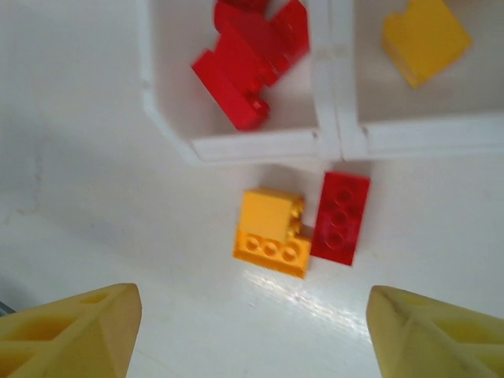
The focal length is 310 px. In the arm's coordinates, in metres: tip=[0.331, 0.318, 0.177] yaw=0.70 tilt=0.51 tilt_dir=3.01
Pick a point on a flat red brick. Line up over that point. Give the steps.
Flat red brick: pixel (340, 216)
Where the gripper would land: (323, 218)
Error right in the image: about 0.012 m
Error up in the image: about 0.002 m
Image right, in the arm's axes = (cos(yaw), sin(yaw)) = (cos(0.70), sin(0.70)) = (0.765, 0.644)
Image up, in the arm's axes = (-sin(yaw), cos(yaw)) = (-0.644, 0.765)
Move = error right * image right + error up * image up = 0.012 * (0.765, 0.644) + 0.002 * (-0.644, 0.765) = (0.008, 0.009) m
New position = tip + move = (0.331, 0.318) + (0.008, 0.009) = (0.339, 0.327) m
Distance to move = sqrt(0.008^2 + 0.009^2) = 0.012 m
Lined up already (within 0.02 m)? 0.012 < 0.02, so yes
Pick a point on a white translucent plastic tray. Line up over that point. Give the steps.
White translucent plastic tray: pixel (252, 146)
Where the gripper would land: (323, 218)
Error right in the image: about -0.048 m
Error up in the image: about 0.052 m
Image right, in the arm's axes = (cos(yaw), sin(yaw)) = (cos(0.70), sin(0.70)) = (0.765, 0.644)
Image up, in the arm's axes = (-sin(yaw), cos(yaw)) = (-0.644, 0.765)
Move = error right * image right + error up * image up = -0.048 * (0.765, 0.644) + 0.052 * (-0.644, 0.765) = (-0.070, 0.009) m
New position = tip + move = (0.331, 0.318) + (-0.070, 0.009) = (0.261, 0.327) m
Distance to move = sqrt((-0.070)^2 + 0.009^2) = 0.071 m
Lined up already (within 0.02 m)? 0.071 >= 0.02, so no
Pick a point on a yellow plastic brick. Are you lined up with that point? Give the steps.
Yellow plastic brick: pixel (425, 35)
Where the gripper would land: (323, 218)
Error right in the image: about 0.058 m
Error up in the image: about 0.114 m
Image right, in the arm's axes = (cos(yaw), sin(yaw)) = (cos(0.70), sin(0.70)) = (0.765, 0.644)
Image up, in the arm's axes = (-sin(yaw), cos(yaw)) = (-0.644, 0.765)
Move = error right * image right + error up * image up = 0.058 * (0.765, 0.644) + 0.114 * (-0.644, 0.765) = (-0.029, 0.125) m
New position = tip + move = (0.331, 0.318) + (-0.029, 0.125) = (0.302, 0.443) m
Distance to move = sqrt((-0.029)^2 + 0.125^2) = 0.128 m
Lined up (within 0.02 m)? 0.128 >= 0.02, so no
